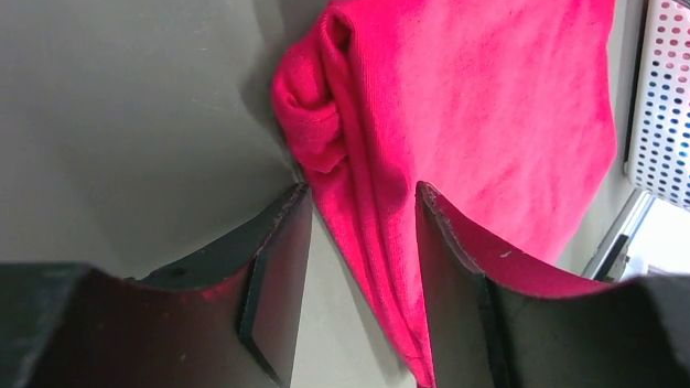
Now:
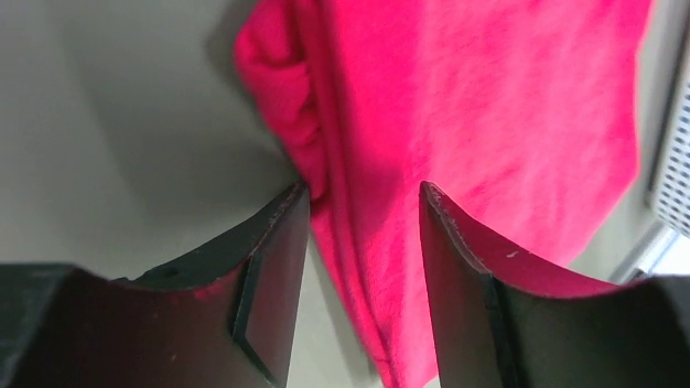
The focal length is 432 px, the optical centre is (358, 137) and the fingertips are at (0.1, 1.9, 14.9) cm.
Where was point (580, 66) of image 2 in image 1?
[560, 66]
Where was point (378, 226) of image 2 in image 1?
[402, 237]
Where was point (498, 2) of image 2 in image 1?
[488, 26]
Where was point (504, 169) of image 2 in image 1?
[504, 170]
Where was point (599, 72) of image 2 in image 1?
[576, 68]
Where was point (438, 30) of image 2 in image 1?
[442, 60]
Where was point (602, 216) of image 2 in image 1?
[590, 197]
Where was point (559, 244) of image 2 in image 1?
[556, 229]
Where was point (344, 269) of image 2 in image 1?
[374, 278]
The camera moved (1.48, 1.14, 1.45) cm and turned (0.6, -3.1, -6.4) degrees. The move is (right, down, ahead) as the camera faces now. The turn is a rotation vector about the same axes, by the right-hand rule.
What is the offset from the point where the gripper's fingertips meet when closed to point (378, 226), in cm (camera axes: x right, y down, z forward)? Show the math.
Same point in image 1: (402, 237)
Lens distortion: small
Without the rotation = (402, 237) rotated by (-0.6, 3.1, 6.4) degrees = (414, 248)
Parallax in x = 414 − 378 = 36 px
Pixels from centre = 414 − 358 = 56 px
Depth = (focal length × move right − pixels from centre × move ahead) ÷ parallax = (432 × 1.48 − 56 × 1.45) ÷ 36 = (639.36 − 81.2) ÷ 36 = 558.16 ÷ 36 = 15.5 cm
Right of the camera = (x − centre x) × depth ÷ focal length = (378 − 358) × 15.5 ÷ 432 = 0.7 cm
Down from the camera = (y − centre y) × depth ÷ focal length = (226 − 137) × 15.5 ÷ 432 = 3.2 cm
Offset = (right, down, depth) − fingertips = (0.7, 3.2, 15.5) − (0.1, 1.9, 14.9) = (0.6, 1.3, 0.6) cm
Between the fingers? maybe
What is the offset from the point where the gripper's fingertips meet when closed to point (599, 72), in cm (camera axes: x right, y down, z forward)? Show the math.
Same point in image 1: (576, 68)
Lens distortion: small
Without the rotation = (576, 68) rotated by (-0.6, 3.1, 6.4) degrees = (612, 97)
Parallax in y = 97 − 72 = 25 px
Pixels from centre = 97 − 137 = -40 px
Depth = (focal length × move down − pixels from centre × move ahead) ÷ parallax = (432 × 1.14 − (-40) × 1.45) ÷ 25 = (492.48 − (-58)) ÷ 25 = 550.48 ÷ 25 = 22.0 cm
Right of the camera ≈ 12.4 cm
Down from the camera ≈ -3.4 cm
Offset = (right, down, depth) − fingertips = (12.4, -3.4, 22.0) − (0.1, 1.9, 14.9) = (12.3, -5.3, 7.1) cm
Between the fingers? no
